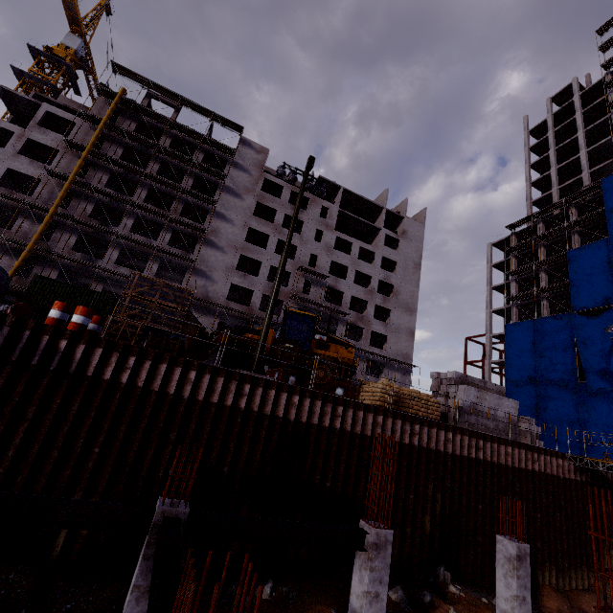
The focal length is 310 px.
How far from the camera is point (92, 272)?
31.3m

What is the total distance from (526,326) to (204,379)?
42.6 metres

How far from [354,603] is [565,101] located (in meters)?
78.0

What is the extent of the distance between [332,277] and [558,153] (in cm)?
4462

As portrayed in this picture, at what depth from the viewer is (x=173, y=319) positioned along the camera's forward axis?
11.9m

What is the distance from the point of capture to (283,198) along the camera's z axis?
139 ft

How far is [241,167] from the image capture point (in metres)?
40.8

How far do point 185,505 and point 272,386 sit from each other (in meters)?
5.81

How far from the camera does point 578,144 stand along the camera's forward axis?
48.7 metres

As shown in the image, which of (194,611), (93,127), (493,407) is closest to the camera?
(194,611)

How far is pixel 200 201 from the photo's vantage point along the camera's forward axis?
122 feet

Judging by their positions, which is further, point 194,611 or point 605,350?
point 605,350

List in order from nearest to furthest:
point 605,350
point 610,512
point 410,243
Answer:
point 610,512, point 605,350, point 410,243

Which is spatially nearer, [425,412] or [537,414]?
[425,412]

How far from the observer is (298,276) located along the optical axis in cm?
3838

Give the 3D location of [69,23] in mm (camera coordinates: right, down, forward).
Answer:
(-36303, -43344, 46938)

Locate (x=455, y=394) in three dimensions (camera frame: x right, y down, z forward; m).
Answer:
(8.31, 4.89, 17.09)

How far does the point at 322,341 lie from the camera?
54.5 ft

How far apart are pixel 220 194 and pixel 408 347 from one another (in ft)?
109

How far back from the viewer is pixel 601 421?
29.7 m

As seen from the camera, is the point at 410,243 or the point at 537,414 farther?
the point at 410,243

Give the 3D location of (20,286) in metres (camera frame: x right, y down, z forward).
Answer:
(-26.85, -1.84, 28.78)

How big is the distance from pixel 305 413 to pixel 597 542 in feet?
61.3
